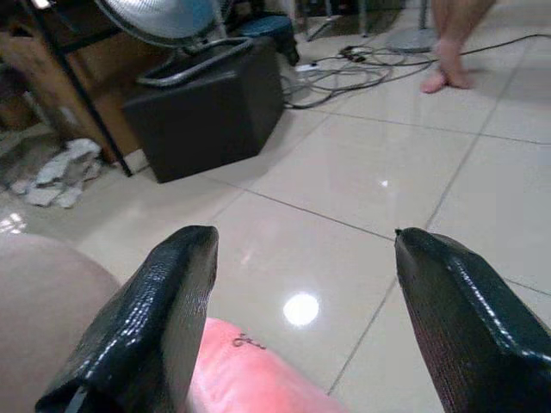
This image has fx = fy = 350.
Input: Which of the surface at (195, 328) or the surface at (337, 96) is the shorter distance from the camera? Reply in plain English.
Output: The surface at (195, 328) is closest.
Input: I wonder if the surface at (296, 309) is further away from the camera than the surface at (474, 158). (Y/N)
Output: N
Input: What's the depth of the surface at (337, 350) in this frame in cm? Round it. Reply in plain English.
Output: It's roughly 68 cm from the lens.
